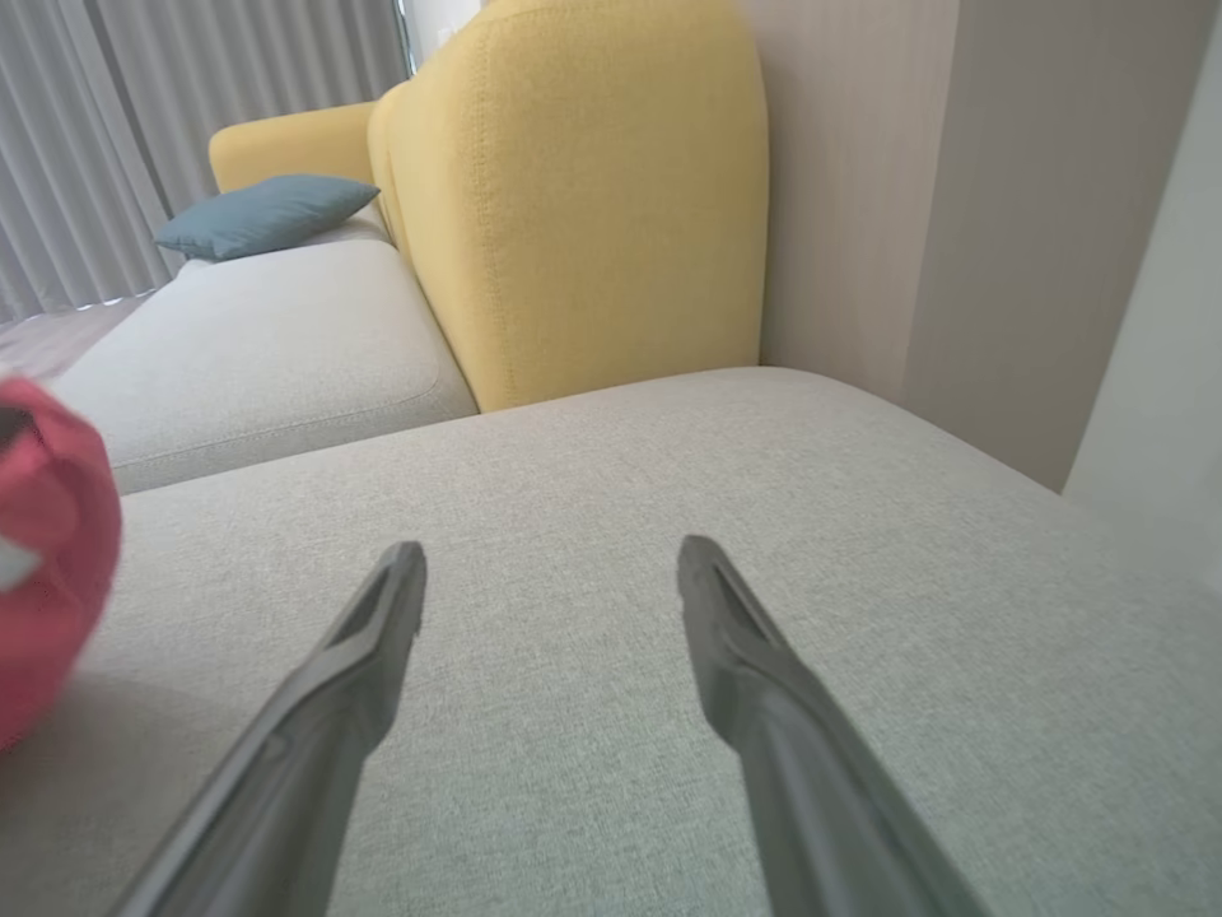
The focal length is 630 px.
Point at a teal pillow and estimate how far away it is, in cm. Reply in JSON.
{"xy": [262, 218], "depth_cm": 156.0}
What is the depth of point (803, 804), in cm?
6.6
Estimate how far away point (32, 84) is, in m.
2.822
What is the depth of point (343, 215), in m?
1.679
